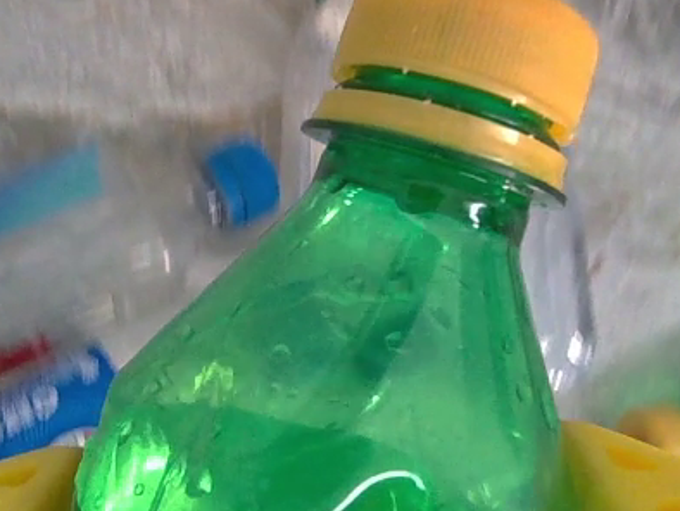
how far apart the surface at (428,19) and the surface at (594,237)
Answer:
271 mm
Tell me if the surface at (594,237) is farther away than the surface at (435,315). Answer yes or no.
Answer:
yes
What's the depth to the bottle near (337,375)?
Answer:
68 mm
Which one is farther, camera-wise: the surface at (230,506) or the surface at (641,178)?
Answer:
the surface at (641,178)
